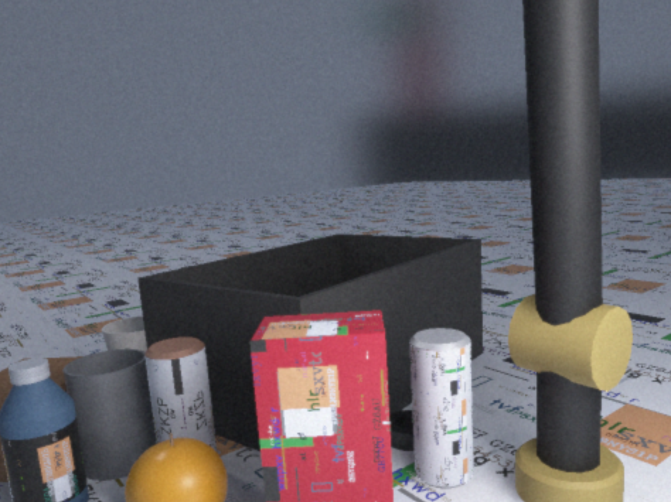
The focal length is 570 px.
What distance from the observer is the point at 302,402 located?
393 millimetres

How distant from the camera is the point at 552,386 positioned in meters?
0.440

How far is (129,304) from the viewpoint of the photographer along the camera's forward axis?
1.298m

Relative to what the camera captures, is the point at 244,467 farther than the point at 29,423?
Yes

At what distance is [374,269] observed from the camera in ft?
3.008

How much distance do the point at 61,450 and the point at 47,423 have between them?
0.029 metres

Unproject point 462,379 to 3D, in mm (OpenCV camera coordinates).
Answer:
(108, 110, 477)

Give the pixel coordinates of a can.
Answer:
[442, 406]

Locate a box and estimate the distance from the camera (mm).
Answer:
[324,436], 396 mm

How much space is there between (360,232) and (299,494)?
6.360ft

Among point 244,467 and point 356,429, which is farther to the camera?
point 244,467

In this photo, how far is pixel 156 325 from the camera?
0.666 meters

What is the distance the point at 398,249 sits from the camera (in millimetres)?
881

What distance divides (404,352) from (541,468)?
0.228 metres

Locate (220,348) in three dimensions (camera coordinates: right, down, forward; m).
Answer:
(-0.121, 0.103, 0.596)

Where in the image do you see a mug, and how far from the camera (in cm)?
(111, 410), 54.0 cm

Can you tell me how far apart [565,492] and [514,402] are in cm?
22.9

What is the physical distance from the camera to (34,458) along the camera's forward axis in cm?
47.2

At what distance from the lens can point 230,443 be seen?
1.986 ft
